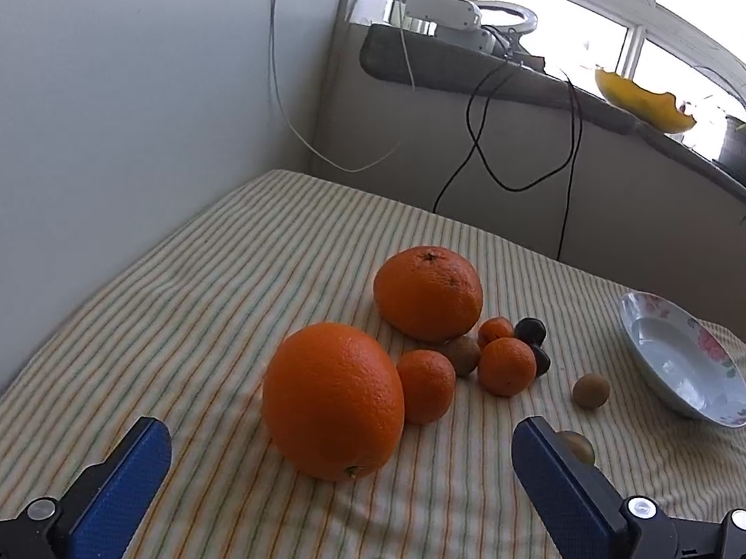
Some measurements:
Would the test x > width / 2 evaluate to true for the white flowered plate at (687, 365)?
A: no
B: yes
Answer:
B
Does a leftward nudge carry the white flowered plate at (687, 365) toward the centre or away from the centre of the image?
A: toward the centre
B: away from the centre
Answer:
A
